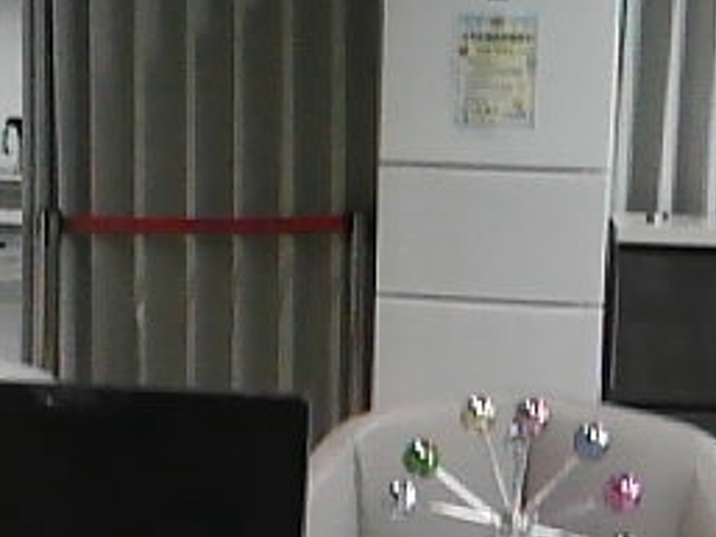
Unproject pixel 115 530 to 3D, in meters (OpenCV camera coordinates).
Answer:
(-0.154, 0.168, 0.885)

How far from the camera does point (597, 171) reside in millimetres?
3259

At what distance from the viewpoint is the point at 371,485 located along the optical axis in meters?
1.119

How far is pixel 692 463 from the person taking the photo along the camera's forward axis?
108.2 cm

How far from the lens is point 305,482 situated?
2.869ft

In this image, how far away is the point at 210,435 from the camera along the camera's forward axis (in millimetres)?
881

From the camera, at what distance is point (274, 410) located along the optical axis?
877 mm

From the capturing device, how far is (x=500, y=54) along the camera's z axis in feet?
10.791

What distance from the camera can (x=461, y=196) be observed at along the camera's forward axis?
3342 millimetres

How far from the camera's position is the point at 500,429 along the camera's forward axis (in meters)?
0.852
